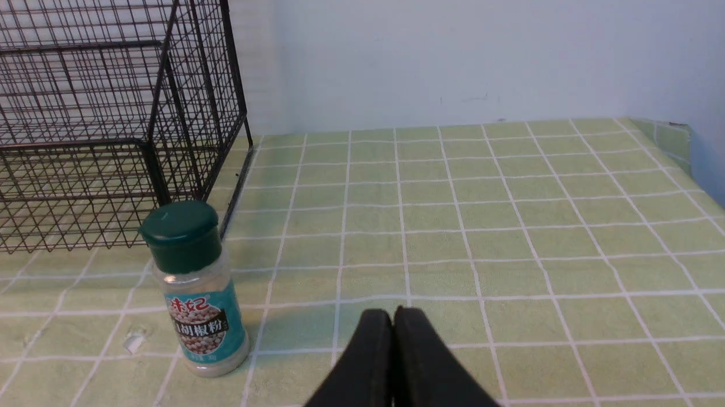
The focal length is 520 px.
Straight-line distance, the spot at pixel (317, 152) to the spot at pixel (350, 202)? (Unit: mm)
102 millimetres
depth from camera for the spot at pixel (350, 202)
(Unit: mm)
456 millimetres
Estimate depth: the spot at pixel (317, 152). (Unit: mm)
537 millimetres
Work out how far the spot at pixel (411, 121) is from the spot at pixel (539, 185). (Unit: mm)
169 millimetres
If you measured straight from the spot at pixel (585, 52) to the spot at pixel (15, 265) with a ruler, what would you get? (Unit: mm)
542 millimetres
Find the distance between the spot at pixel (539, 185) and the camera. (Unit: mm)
459 millimetres
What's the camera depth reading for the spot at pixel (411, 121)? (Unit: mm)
570 millimetres
